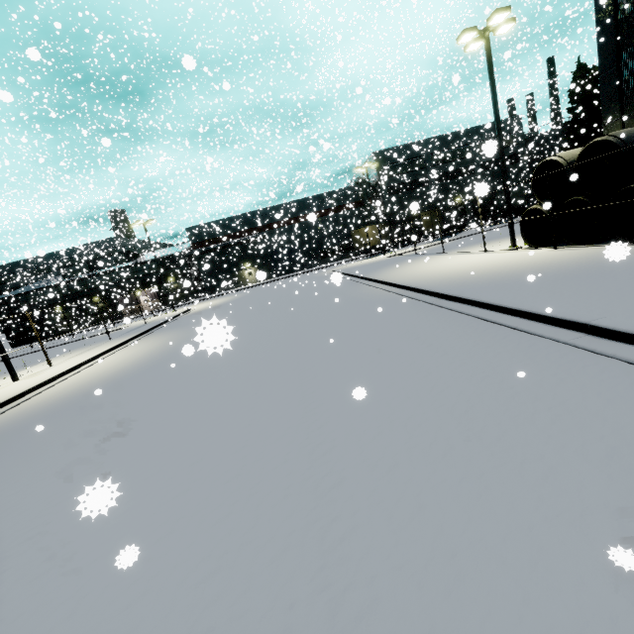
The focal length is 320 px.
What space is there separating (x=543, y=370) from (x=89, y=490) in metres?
5.35

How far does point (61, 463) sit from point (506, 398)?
7465mm

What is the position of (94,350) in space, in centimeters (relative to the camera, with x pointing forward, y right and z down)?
(1891, -1326, 198)

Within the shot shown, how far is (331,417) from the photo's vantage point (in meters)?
4.88

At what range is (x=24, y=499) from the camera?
15.9 ft

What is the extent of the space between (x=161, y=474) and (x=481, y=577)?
4.13 m

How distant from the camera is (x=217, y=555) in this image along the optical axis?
9.75 feet

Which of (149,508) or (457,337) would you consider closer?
(149,508)

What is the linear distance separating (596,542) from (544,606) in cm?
68

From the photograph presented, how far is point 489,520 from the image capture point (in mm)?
2619

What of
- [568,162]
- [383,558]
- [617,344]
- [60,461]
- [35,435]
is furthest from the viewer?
[568,162]

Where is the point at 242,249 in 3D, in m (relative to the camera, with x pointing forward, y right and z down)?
(50.97, -12.03, -10.91)

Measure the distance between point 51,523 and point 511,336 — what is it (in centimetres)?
779

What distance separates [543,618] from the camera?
1926mm

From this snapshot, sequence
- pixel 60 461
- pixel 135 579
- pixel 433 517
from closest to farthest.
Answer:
pixel 433 517, pixel 135 579, pixel 60 461

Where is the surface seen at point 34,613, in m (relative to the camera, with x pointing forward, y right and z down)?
(2.86, -2.55, 2.68)

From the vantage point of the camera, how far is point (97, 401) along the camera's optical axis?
9047mm

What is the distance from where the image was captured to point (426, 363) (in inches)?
232

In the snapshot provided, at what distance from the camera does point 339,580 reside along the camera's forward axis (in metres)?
2.46

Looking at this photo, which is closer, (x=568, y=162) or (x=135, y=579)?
(x=135, y=579)

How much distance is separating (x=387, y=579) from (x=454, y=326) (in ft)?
19.9

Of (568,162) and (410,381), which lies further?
(568,162)

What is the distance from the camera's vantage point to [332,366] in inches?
275
